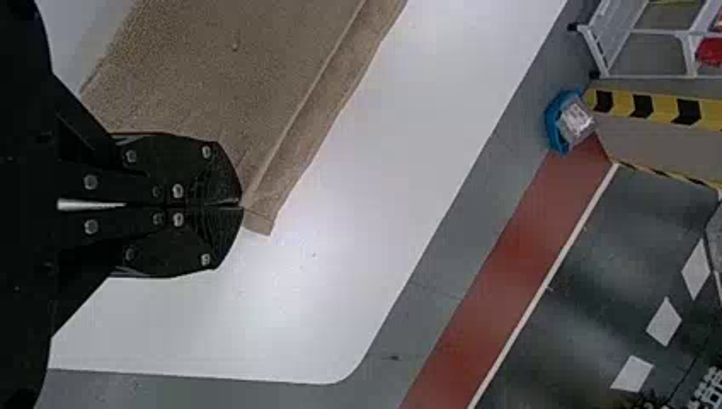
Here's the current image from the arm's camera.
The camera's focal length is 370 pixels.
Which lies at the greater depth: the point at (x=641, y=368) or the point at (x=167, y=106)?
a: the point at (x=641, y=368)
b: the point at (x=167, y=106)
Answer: a
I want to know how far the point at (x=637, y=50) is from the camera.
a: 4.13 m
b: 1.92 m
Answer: b
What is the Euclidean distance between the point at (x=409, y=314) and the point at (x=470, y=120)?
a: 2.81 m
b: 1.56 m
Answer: b
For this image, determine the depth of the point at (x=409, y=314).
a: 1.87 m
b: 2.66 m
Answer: a
